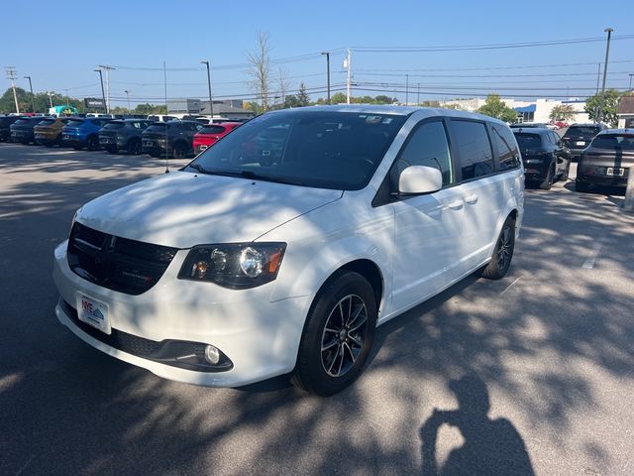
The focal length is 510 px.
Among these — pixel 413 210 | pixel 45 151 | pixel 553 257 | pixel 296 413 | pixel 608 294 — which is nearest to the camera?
pixel 296 413

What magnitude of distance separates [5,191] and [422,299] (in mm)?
10853

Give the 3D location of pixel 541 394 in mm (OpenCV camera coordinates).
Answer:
(1502, 1044, 3422)

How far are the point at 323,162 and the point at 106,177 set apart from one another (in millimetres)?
12403

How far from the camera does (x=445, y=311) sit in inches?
189

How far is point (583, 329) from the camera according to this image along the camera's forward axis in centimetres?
450

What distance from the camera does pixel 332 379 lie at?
10.7ft

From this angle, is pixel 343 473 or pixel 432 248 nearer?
pixel 343 473

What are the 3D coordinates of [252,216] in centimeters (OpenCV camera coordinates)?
(-38, -12, 297)

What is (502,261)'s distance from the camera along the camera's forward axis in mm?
5836

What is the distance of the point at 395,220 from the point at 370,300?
59 cm

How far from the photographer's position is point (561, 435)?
2977mm

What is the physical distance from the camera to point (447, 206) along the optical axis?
4195 mm

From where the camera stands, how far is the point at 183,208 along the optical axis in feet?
10.2

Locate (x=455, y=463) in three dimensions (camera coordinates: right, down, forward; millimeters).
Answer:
(732, 1194, 2709)

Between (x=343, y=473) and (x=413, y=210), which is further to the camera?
(x=413, y=210)

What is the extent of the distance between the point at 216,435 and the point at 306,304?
899mm

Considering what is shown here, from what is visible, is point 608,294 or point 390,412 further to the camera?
point 608,294

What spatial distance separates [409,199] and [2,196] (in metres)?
10.1

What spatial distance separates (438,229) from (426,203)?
301 mm

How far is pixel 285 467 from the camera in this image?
8.70ft

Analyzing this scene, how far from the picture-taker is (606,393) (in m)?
3.46

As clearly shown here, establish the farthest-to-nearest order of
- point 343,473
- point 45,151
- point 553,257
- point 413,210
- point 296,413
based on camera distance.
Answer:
point 45,151, point 553,257, point 413,210, point 296,413, point 343,473
